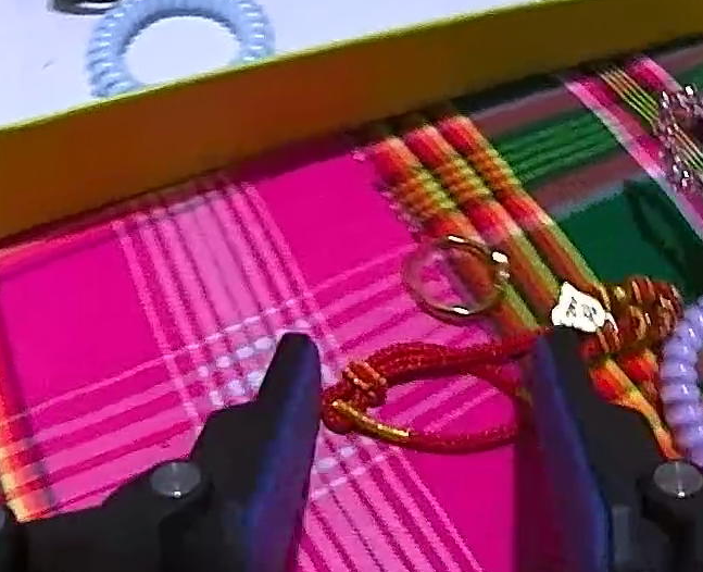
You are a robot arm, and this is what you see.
Between the spot at pixel (178, 489) and the spot at pixel (665, 166), the greater distance from the camera belongs to the spot at pixel (665, 166).
Depth comparison of the spot at pixel (172, 360) and the spot at pixel (640, 145): the farther is the spot at pixel (640, 145).
The picture puts the spot at pixel (636, 256) at a depth of 15.6 centimeters.
From where the picture was taken, the spot at pixel (127, 188) is about 14.8 centimeters away.
The range from the camera to the spot at pixel (579, 515) is 8.1 centimeters.
As the crow flies, the spot at pixel (665, 166) to the spot at pixel (640, 145) is 1.0 centimeters.
The distance of the spot at pixel (178, 489) from the spot at pixel (636, 256) is about 12.3 centimeters.
